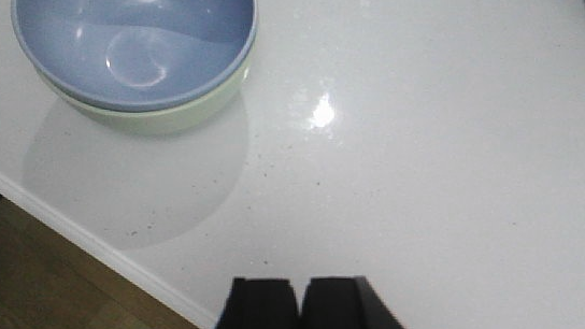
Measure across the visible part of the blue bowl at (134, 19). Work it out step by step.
Real span ≈ 13.4 cm
Opposite edges: (12, 20), (255, 20)
Apparent span = 255 − 12 = 243 px
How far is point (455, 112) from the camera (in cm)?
36.7
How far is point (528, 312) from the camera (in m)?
0.306
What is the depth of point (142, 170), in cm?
33.9
